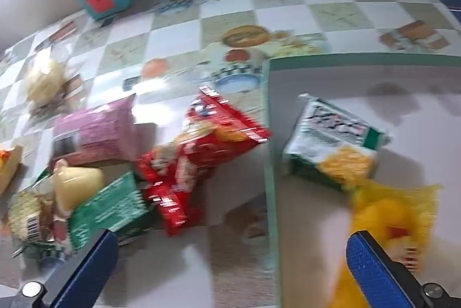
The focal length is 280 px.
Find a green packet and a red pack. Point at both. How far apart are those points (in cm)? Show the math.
Green packet: pixel (119, 209), depth ≈ 18.3 cm
Red pack: pixel (219, 132), depth ≈ 17.4 cm
Offset in the image plane ≈ 9.0 cm
Depth offset = 18.3 - 17.4 = 0.9 cm
Straight-line distance = √(offset in the image plane² + depth offset²) = √(9.0² + 0.9²) = 9.0 cm
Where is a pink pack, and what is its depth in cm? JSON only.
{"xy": [96, 134], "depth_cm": 21.2}
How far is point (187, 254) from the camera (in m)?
0.187
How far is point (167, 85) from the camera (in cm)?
26.7
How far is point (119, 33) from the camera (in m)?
0.335
